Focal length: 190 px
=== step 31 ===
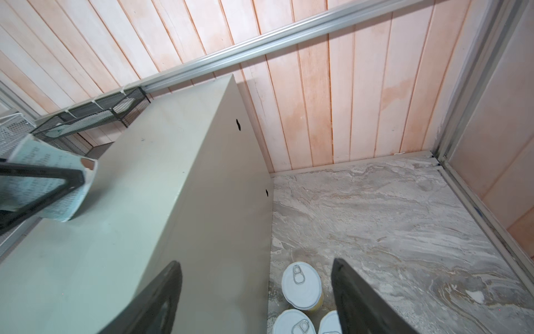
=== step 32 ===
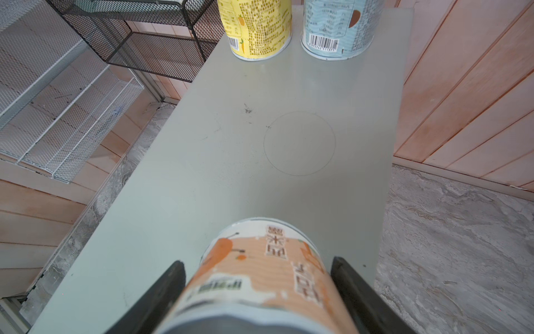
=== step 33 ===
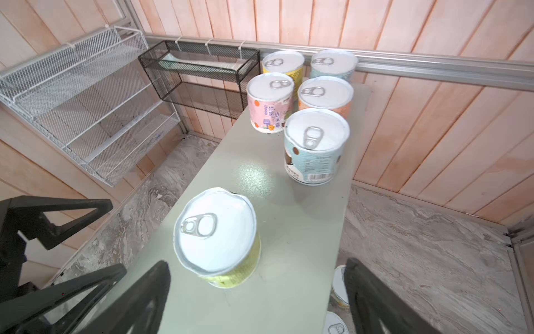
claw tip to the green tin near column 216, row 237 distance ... 0.075 m.
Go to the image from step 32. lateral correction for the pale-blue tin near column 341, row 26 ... Right: 0.079 m.
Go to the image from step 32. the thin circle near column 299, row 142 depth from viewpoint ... 0.160 m.
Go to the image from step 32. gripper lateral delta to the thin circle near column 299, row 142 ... Right: 0.041 m.
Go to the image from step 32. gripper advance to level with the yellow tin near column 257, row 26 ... 0.155 m.
